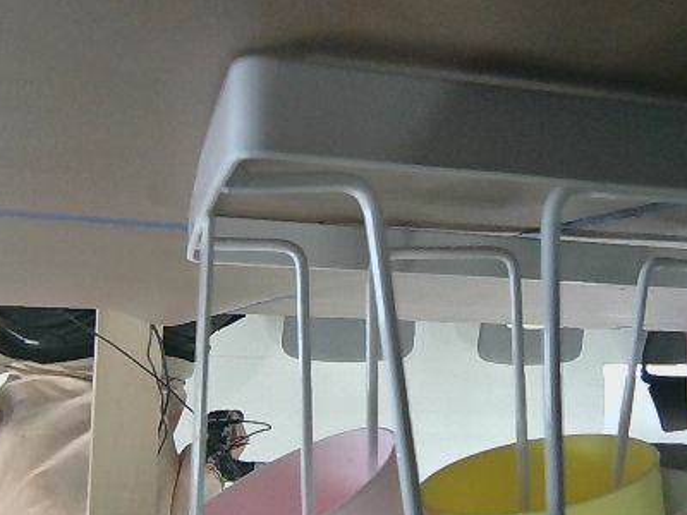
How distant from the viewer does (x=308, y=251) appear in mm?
246

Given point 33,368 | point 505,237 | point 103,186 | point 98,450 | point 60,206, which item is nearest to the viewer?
point 103,186

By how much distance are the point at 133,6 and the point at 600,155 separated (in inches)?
2.77

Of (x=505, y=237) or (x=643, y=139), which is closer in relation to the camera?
(x=643, y=139)

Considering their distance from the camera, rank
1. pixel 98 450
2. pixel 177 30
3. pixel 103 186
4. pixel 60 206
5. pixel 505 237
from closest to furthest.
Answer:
pixel 177 30 < pixel 103 186 < pixel 60 206 < pixel 505 237 < pixel 98 450

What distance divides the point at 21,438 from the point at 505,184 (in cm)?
162.8

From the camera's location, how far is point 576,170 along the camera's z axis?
121mm

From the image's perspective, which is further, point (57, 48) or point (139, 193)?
point (139, 193)

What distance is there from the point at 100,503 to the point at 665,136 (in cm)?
122.3

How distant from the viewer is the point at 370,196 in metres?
0.145

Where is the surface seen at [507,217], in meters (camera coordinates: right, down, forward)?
(0.049, -0.012, 0.235)

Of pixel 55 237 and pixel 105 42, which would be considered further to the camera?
pixel 55 237

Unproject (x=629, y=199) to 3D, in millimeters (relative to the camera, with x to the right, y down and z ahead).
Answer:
(74, -15, 204)

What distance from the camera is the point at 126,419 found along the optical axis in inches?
48.74

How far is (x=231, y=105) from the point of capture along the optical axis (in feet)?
0.376

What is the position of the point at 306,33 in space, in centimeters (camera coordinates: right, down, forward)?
(-0.5, -2.9, 10.6)

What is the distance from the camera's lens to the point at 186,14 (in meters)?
0.102

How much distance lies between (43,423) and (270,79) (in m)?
1.658

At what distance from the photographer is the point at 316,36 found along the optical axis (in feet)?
0.352

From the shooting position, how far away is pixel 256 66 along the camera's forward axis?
0.112 metres

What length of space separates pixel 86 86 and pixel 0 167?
0.213 ft

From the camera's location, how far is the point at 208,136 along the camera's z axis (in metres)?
0.145

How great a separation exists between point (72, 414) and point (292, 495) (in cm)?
146.6
